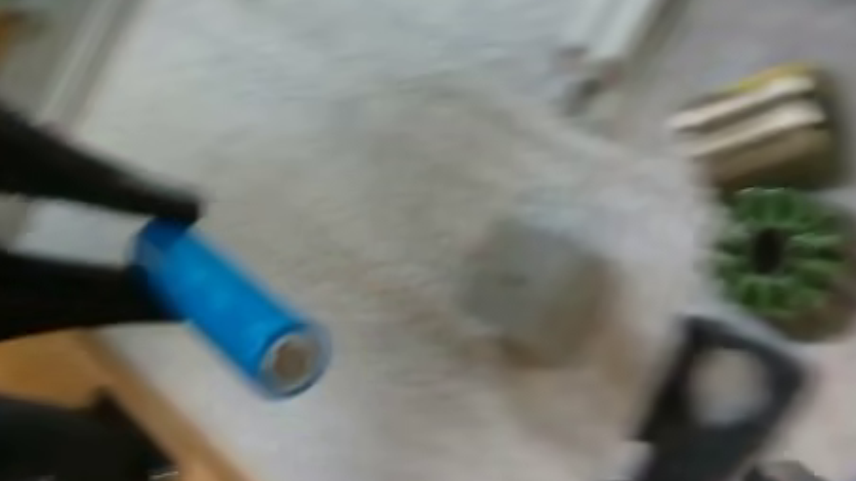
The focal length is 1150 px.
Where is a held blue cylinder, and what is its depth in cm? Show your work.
Location: (231, 305)
Edges: (205, 338), (249, 279)
Apparent size = sqrt((249 - 205)^2 + (338 - 279)^2) = 74 px
True size: about 1.5 cm
Distance = focal length * true size / apparent size = 1150 * 1.5 / 74 = 23.3 cm
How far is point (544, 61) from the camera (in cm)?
46.3
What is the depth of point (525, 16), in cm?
47.5
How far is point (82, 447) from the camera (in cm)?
51.7
